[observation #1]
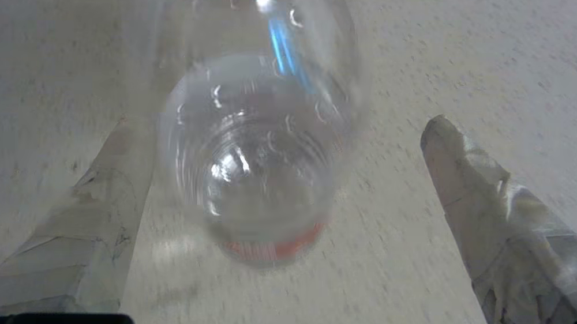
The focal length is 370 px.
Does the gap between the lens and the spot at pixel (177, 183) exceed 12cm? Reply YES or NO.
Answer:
YES.
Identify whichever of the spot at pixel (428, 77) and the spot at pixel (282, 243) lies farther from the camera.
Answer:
The spot at pixel (428, 77).
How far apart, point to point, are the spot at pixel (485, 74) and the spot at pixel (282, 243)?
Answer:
Roughly 17.4cm.
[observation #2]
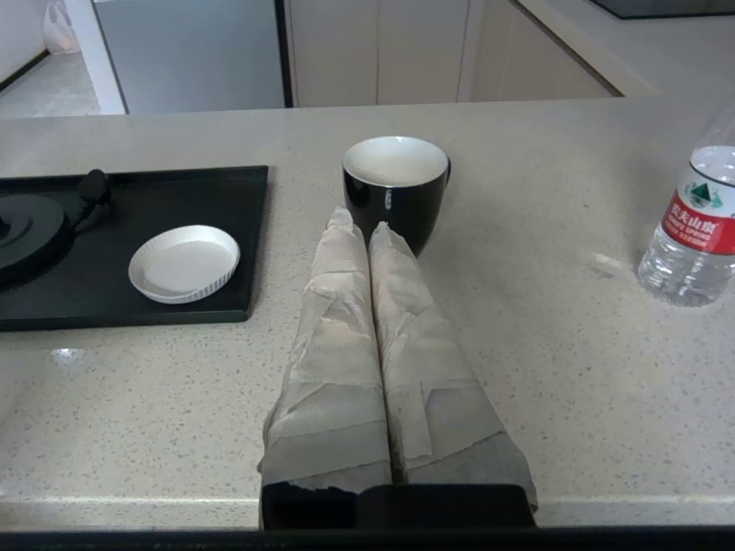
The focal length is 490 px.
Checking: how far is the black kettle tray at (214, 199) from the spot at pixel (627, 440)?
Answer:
Roughly 42.4cm.
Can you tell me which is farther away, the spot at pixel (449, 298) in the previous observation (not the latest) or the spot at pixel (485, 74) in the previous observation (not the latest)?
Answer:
The spot at pixel (485, 74) in the previous observation (not the latest).
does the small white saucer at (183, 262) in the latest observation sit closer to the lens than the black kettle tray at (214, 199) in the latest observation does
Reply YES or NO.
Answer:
YES.
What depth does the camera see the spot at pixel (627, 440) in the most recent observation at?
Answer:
Roughly 33.8cm.
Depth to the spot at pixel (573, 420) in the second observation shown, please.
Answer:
Roughly 34.7cm.
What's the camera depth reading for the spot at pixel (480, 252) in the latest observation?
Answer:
Roughly 46.9cm.
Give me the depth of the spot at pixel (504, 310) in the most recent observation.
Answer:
Roughly 41.8cm.
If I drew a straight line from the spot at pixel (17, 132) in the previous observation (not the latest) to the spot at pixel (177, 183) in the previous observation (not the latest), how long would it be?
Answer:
Roughly 10.8cm.
